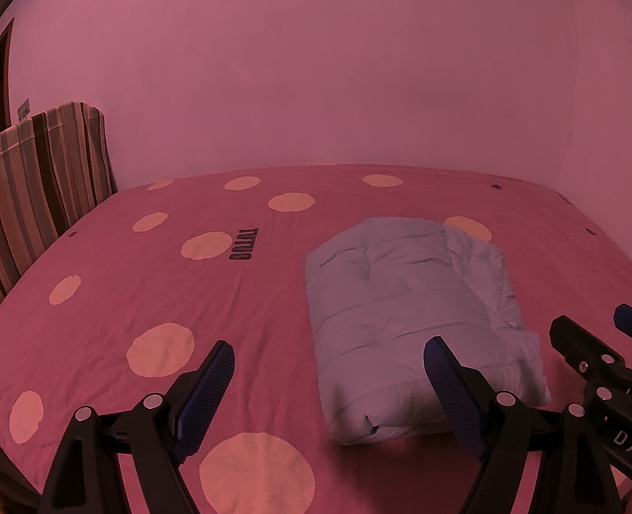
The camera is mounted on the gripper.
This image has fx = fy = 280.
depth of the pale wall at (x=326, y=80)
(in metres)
Approx. 0.687 meters.
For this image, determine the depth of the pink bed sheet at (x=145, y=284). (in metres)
Approx. 0.394 meters.
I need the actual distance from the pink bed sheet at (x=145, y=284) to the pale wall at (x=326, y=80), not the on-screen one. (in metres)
Approx. 0.689 meters.
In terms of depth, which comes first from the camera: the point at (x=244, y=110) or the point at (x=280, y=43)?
The point at (x=280, y=43).
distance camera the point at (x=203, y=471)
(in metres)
Approx. 0.169 meters.
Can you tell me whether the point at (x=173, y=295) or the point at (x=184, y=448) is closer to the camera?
The point at (x=184, y=448).
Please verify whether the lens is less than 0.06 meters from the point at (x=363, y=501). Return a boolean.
False
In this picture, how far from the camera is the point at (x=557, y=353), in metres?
Approx. 0.234 meters.
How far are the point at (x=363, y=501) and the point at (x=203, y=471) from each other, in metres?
Approx. 0.133 meters.
